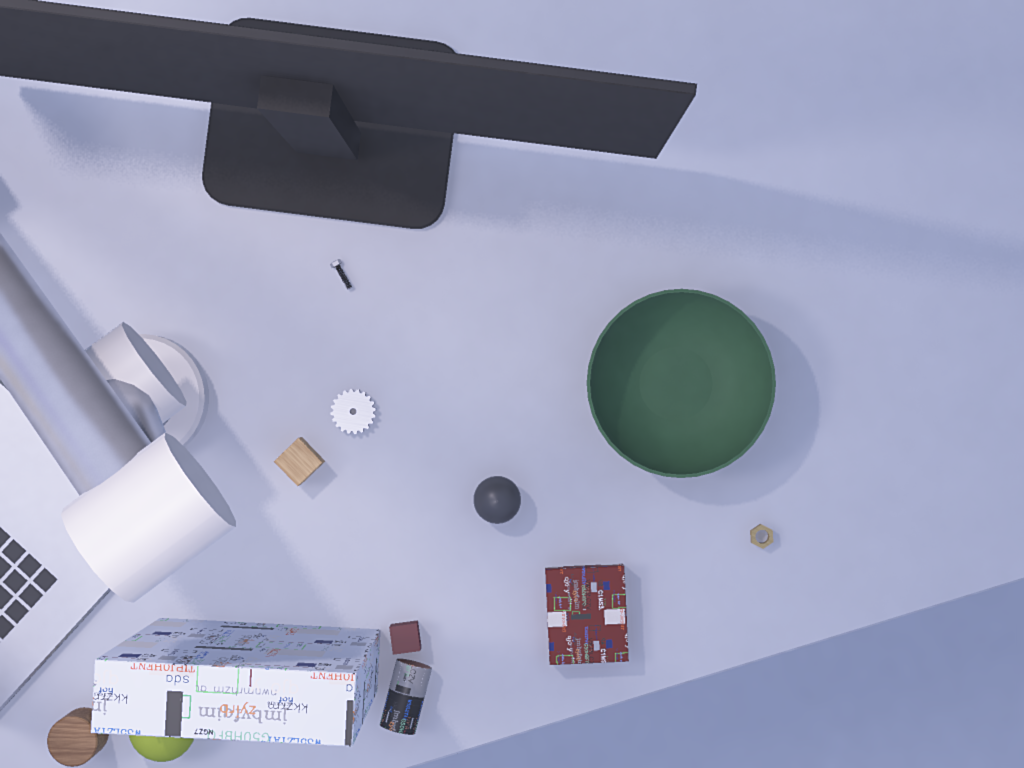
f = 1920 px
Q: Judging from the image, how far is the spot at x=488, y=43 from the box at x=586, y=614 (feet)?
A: 1.7 ft
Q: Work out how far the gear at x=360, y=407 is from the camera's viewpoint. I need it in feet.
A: 5.7 ft
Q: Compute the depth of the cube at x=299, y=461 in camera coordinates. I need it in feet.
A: 5.6 ft
